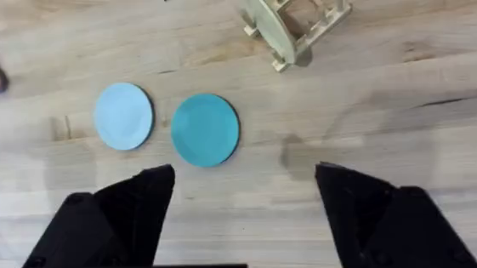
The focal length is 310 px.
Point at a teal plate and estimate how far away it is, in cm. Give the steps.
Pixel: (206, 120)
Opposite edges: (205, 94), (205, 166)
Apparent size = 166 - 94 = 72 px
True size: about 11.4 cm
Depth = focal length * true size / apparent size = 310 * 11.4 / 72 = 49.1 cm
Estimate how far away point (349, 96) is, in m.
0.433
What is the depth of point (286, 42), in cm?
37.9
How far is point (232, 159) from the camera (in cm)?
48.7
